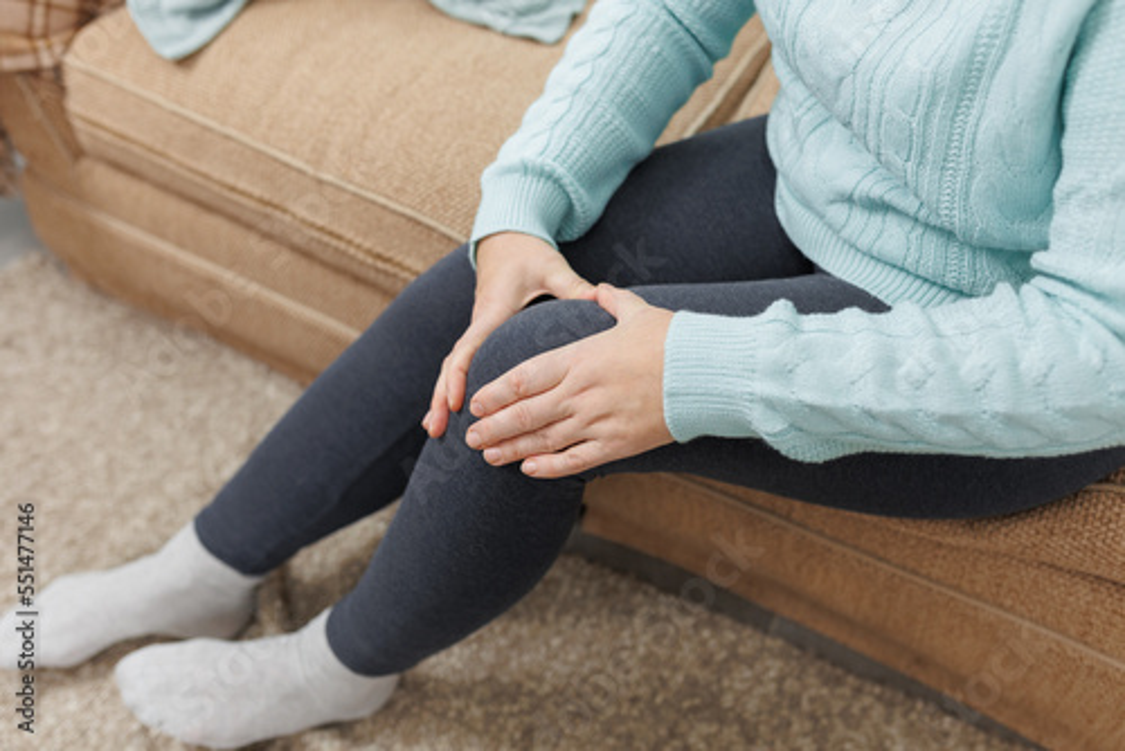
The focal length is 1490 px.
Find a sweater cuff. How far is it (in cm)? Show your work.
Location: (707, 376)
Opposite edges: (705, 315), (712, 435)
Apparent size = sqrt((712 - 705)^2 + (435 - 315)^2) = 120 px
Real size: about 8.5 cm
Distance = focal length * real size / apparent size = 1490 * 8.5 / 120 = 105.5 cm
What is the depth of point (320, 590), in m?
1.543
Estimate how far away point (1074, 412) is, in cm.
98.9
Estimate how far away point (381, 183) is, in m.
1.478
